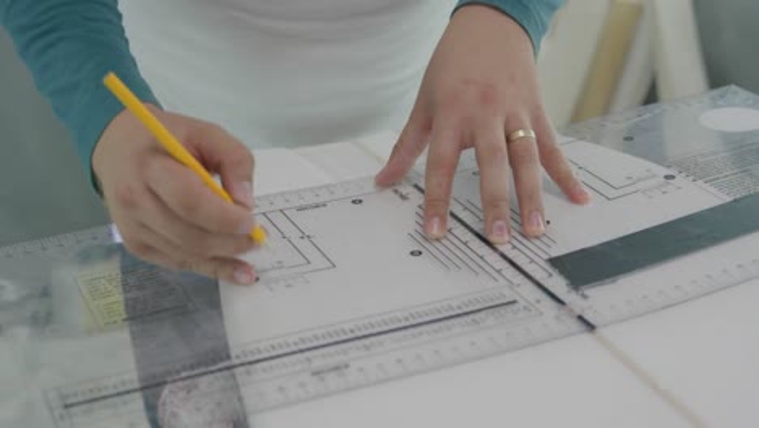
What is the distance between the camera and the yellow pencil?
82.8 cm.
